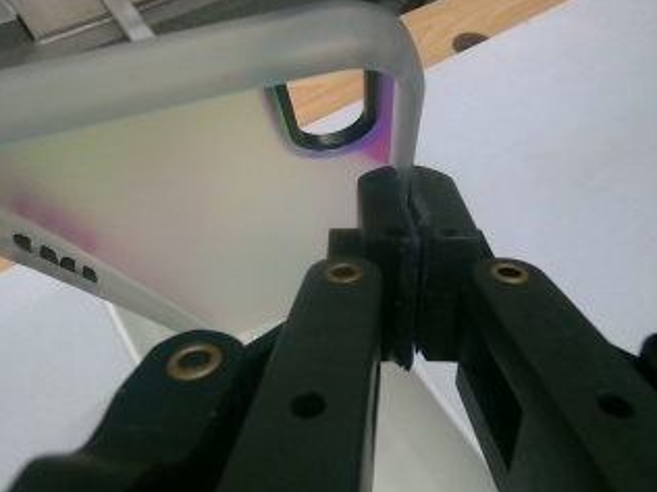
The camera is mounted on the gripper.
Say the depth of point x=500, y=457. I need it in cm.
6.9 cm
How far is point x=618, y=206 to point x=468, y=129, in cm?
13.7 cm
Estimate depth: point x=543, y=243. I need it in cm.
32.3 cm
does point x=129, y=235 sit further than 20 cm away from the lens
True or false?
false
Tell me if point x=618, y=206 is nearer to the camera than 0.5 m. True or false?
true
